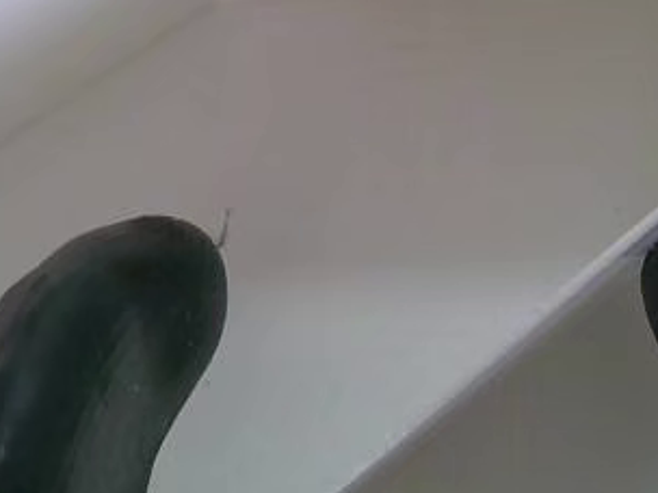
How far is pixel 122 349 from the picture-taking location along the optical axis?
76 millimetres

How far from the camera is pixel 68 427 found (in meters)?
0.067

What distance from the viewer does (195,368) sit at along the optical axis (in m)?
0.097

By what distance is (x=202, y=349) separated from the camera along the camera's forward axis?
0.098 metres

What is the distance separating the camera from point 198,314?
9.6 centimetres

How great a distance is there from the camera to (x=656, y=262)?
9.5cm

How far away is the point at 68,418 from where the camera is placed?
0.219 ft

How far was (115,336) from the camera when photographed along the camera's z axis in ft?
0.250

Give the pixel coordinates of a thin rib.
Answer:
(553,308)
